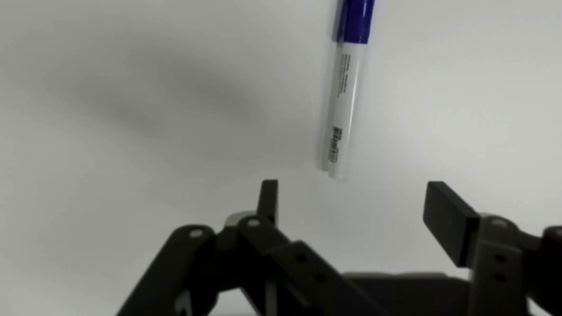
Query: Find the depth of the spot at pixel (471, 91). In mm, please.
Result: I'd say 261 mm.
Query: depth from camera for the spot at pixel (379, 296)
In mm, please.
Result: Roughly 87 mm.
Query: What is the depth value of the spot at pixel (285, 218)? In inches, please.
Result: Approximately 10.5 in.
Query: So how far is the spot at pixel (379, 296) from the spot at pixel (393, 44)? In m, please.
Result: About 0.189 m, straight-line.
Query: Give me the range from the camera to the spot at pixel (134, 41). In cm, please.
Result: It's about 19.7 cm away.
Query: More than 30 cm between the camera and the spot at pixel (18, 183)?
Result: No
